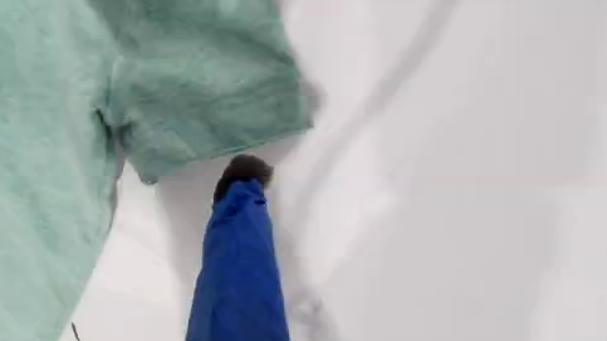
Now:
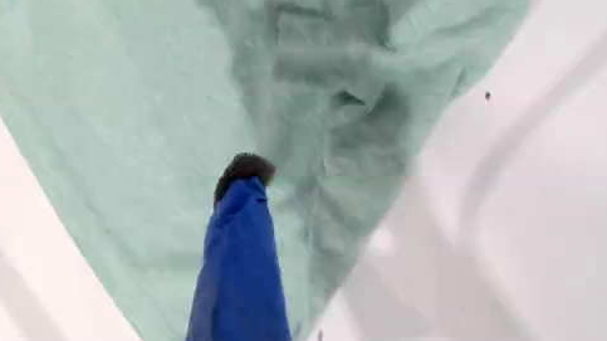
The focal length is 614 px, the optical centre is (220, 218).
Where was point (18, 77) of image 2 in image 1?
out of view
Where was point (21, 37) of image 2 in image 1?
out of view
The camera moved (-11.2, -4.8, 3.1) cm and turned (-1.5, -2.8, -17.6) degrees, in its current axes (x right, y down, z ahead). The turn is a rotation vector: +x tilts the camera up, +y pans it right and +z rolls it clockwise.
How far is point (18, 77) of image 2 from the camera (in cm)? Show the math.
Match in image 1: out of view, so can't triangulate
Depth by eye ~ 33.8 cm
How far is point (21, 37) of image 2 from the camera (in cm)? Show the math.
Match in image 1: out of view, so can't triangulate
Depth by eye ~ 32.6 cm
